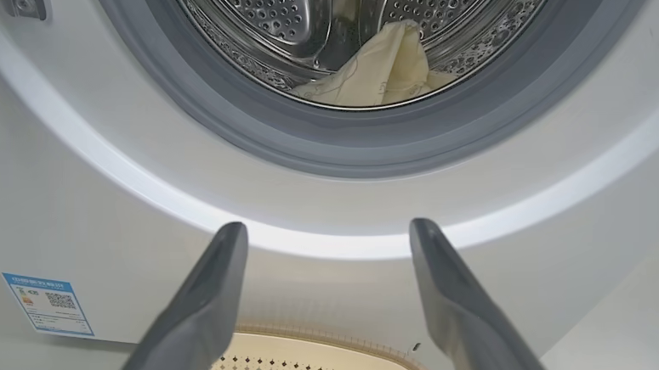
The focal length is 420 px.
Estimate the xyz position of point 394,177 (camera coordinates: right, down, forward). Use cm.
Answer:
(5.4, -0.6, 35.0)

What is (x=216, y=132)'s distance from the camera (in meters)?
0.304

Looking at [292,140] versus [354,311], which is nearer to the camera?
[292,140]

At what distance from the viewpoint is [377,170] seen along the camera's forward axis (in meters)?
0.342

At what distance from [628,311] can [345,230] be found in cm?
66.4

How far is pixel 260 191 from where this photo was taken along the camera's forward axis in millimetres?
347

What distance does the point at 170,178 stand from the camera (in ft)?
1.071

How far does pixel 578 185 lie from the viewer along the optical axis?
0.335m

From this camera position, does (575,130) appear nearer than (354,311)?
Yes

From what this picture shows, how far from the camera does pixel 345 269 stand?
39.8 centimetres

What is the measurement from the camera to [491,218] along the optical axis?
362mm

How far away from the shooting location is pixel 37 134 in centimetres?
27.7

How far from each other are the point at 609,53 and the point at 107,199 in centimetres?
37.6

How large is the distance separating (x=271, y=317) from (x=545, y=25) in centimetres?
37.2

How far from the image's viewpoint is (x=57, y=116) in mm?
278

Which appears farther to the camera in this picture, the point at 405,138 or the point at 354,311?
the point at 354,311

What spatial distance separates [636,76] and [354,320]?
34.4cm

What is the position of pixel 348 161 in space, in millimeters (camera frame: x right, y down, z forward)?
(14, -18, 331)

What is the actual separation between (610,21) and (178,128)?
30.7 centimetres

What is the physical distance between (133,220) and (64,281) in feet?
0.370

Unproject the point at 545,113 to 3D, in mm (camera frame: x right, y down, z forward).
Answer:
(161, -54, 310)
